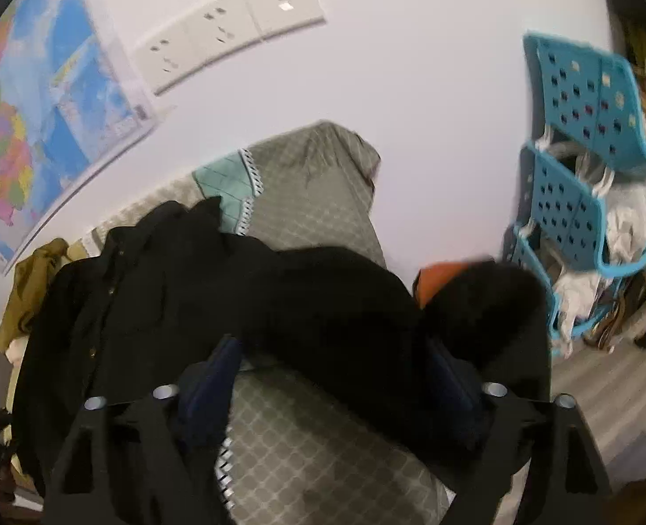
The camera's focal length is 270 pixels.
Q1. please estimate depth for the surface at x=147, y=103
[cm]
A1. 30 cm.

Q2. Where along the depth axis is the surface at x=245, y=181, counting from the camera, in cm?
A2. 39 cm from the camera.

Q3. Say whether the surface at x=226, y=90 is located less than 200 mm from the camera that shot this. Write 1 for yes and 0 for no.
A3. 0

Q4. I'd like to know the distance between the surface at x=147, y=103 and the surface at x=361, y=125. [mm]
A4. Best guess: 335 mm.

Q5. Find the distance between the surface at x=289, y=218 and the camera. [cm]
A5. Looks like 27 cm.

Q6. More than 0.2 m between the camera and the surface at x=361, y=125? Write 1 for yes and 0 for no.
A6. 1

